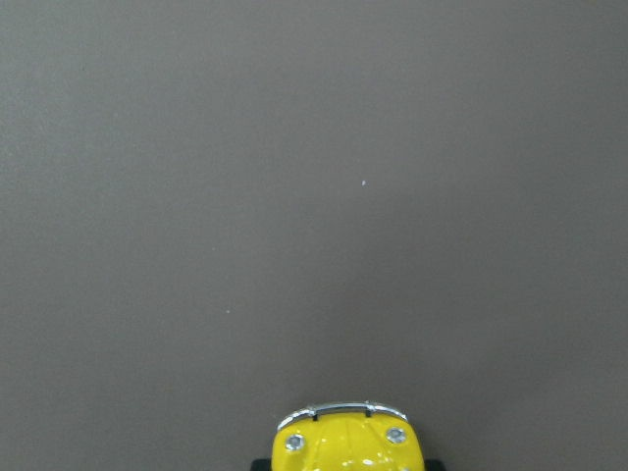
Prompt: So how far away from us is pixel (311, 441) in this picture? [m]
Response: roughly 0.138m

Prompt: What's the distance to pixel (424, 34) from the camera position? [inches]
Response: roughly 7.8in

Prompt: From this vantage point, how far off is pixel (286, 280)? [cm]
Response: roughly 17.7cm

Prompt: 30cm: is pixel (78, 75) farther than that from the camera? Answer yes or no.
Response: no

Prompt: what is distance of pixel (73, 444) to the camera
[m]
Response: roughly 0.163m

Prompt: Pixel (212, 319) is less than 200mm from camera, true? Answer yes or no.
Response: yes

